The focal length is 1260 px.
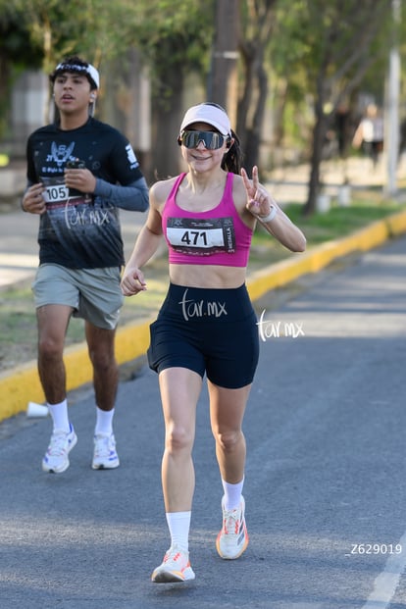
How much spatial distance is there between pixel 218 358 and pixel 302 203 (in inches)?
727

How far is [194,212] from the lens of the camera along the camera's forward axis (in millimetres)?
5066

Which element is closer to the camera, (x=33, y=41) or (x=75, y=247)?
(x=75, y=247)

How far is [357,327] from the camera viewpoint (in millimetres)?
11391

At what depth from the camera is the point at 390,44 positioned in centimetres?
2322

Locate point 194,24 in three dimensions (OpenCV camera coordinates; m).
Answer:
(-0.11, -3.81, 17.11)

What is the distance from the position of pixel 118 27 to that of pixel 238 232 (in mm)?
10114

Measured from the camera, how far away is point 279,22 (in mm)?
20859

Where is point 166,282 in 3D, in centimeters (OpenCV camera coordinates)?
(-38, -22, 1298)

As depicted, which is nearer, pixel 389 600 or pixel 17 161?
pixel 389 600

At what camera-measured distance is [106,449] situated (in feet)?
22.0

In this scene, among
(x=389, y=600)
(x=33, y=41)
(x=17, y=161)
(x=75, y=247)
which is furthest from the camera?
(x=17, y=161)

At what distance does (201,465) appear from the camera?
6.80m

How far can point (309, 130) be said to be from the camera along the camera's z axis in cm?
3669

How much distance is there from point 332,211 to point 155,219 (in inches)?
685

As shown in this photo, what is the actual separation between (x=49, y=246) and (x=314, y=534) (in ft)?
7.02

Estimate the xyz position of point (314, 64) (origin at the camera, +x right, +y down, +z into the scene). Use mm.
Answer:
(2176, -4697, 24609)

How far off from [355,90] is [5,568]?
1102 inches

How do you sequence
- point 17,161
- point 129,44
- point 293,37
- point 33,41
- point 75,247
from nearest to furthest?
point 75,247 → point 129,44 → point 33,41 → point 293,37 → point 17,161

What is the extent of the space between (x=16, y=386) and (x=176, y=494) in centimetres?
342

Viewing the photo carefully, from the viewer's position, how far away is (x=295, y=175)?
113 feet

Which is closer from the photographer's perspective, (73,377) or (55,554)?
(55,554)

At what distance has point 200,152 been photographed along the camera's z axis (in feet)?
16.5
